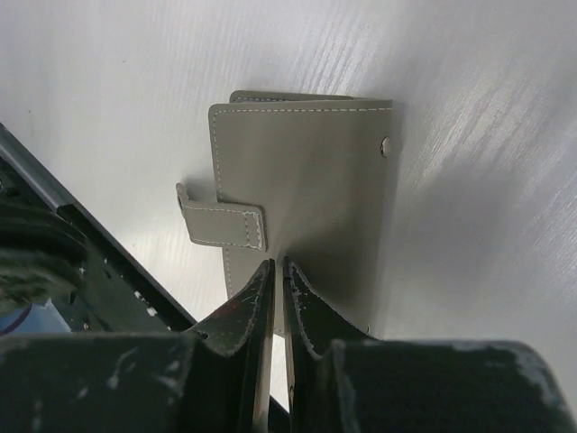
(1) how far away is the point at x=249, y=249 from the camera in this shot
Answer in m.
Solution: about 0.158 metres
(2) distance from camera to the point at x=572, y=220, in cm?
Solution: about 10.1 centimetres
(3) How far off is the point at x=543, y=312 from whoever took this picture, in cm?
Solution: about 11.0 centimetres
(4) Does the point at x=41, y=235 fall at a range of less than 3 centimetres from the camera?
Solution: no
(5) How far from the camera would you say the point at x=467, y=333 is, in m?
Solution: about 0.125 metres
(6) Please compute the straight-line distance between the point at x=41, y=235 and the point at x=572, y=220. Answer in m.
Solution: about 0.134 metres
